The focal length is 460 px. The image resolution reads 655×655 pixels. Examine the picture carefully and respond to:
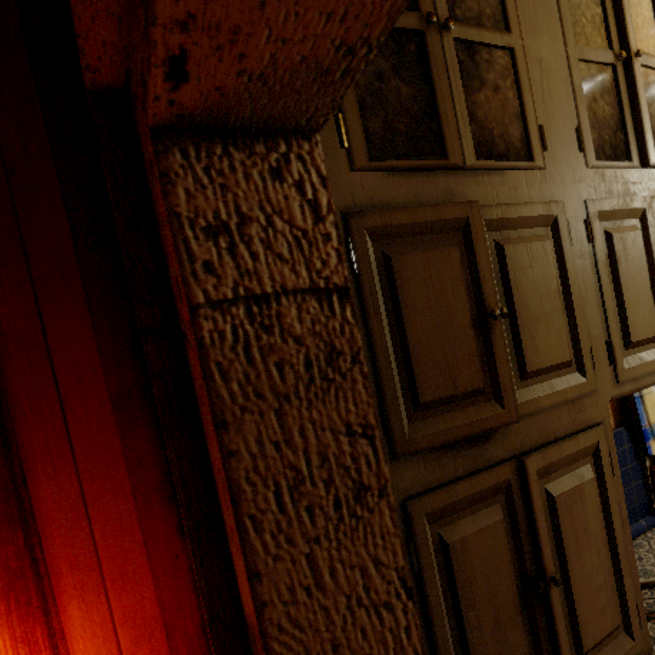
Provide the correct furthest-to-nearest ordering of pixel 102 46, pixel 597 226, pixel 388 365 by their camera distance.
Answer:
pixel 597 226
pixel 388 365
pixel 102 46

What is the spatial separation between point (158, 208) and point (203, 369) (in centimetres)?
25

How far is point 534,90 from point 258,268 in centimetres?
91

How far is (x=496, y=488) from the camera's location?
0.93 metres

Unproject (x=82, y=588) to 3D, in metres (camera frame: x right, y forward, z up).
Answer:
(-0.57, 1.08, -0.61)

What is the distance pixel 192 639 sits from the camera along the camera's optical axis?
114 centimetres

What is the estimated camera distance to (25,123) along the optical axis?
118cm

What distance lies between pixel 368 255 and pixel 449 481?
0.48 m

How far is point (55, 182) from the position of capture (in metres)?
1.18

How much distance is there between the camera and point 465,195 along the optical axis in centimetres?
100

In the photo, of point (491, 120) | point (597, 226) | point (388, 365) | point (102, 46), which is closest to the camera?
point (102, 46)

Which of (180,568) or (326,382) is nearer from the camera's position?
(326,382)

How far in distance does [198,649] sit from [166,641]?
84mm

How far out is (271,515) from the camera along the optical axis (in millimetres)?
586

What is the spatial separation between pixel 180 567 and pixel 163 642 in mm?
182

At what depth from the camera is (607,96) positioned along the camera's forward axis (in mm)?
1234

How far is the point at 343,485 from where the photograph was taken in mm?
627

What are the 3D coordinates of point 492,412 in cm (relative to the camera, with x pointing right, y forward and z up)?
(35, 92, -18)

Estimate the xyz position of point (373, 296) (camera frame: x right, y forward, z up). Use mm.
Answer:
(93, 873, 55)

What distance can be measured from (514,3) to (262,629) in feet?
4.54

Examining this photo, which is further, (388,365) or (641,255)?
(641,255)

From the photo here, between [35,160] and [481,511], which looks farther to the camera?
[35,160]

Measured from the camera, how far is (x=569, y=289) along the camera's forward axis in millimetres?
1079
